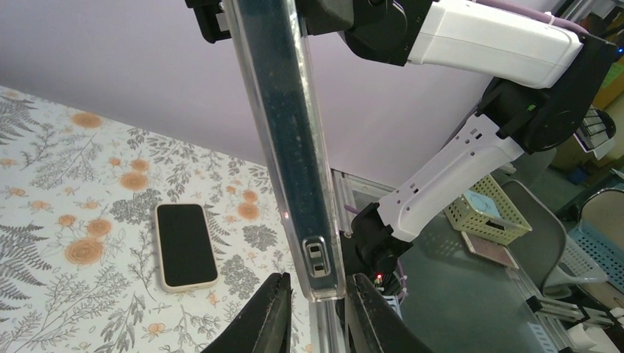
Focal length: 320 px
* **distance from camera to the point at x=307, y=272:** 7.6 centimeters
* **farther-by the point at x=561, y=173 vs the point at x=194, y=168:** 313.6 centimeters
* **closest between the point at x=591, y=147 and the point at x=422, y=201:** the point at x=422, y=201
